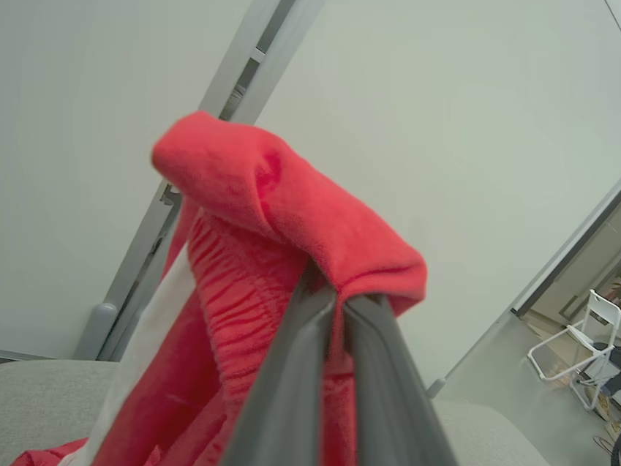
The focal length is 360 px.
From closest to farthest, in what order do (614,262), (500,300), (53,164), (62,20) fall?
(62,20) < (53,164) < (500,300) < (614,262)

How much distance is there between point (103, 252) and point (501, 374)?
2.60 metres

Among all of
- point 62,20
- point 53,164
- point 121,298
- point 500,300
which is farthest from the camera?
point 500,300

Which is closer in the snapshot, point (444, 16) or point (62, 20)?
point (62, 20)

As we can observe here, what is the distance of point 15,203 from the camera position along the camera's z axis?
0.55 m

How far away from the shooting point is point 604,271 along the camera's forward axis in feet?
11.62

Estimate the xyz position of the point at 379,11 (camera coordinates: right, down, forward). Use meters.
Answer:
(0.110, -0.354, 0.550)

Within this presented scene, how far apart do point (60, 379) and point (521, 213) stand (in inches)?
38.06

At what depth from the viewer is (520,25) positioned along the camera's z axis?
0.63m

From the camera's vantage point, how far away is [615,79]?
0.75m

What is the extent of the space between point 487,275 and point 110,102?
0.95 metres

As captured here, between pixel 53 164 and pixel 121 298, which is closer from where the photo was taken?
pixel 53 164

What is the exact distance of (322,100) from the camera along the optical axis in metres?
0.60

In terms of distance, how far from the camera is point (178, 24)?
1.613 feet

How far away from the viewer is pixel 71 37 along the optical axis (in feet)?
1.52

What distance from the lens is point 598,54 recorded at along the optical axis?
28.01 inches

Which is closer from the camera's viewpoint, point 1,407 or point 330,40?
point 1,407

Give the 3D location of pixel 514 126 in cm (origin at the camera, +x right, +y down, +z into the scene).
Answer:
(44.3, -23.1, 74.3)

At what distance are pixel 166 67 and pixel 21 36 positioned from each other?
0.17 m

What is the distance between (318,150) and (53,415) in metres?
0.51

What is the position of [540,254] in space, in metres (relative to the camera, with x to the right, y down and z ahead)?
(0.665, 0.064, 0.999)

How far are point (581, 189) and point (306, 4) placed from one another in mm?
866

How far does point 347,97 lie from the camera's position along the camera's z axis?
2.009 ft
